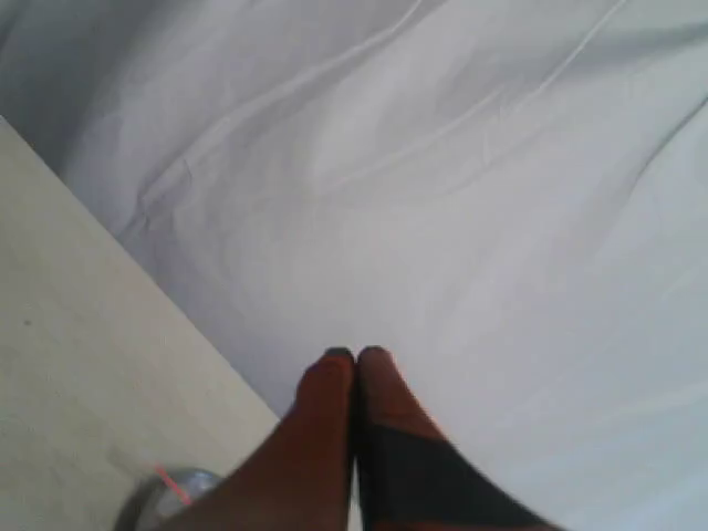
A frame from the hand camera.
[request] Okay, the surface at column 292, row 47 versus the surface at column 121, row 368: which one's closer to the camera?
[reply] surface at column 121, row 368
[request] Is the separation between the plate at pixel column 188, row 482 and the camera under 100 cm?
[reply] Yep
[request] Please determine how far apart the surface at column 19, row 110 and the surface at column 395, row 260 are. Measure in centimetres. Leave out the unit.
[reply] 52.9
[request] Is the surface at column 19, row 110 more in the foreground than the surface at column 414, row 333?
[reply] Yep
[request] How far from the camera would you say the surface at column 549, row 33 is in centimetres? Leave out the unit.
[reply] 68.0
